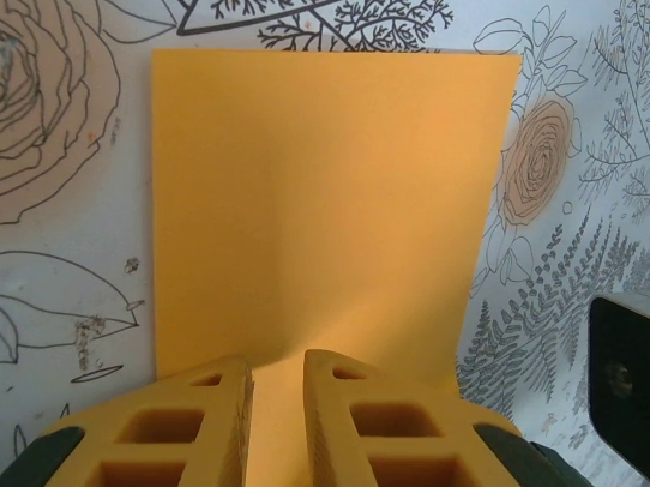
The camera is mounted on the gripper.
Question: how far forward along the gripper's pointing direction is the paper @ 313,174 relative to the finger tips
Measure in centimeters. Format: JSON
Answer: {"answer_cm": 1.1}

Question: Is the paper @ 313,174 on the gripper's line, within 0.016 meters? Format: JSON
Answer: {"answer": false}

